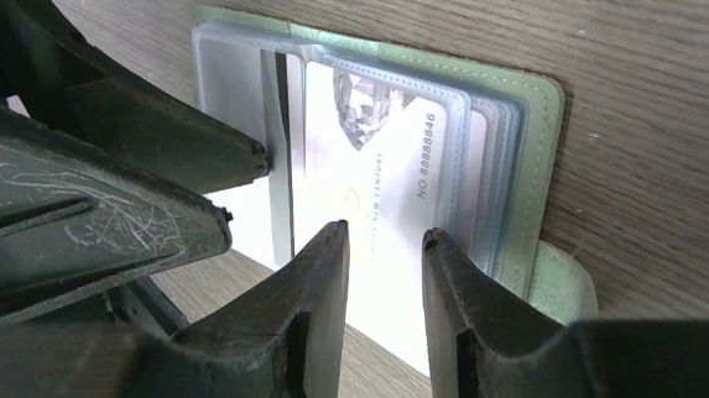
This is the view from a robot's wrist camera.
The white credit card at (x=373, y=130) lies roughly 31 mm from the fingertips.
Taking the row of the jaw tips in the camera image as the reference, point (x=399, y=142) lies above it.
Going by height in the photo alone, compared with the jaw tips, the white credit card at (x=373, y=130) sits higher.
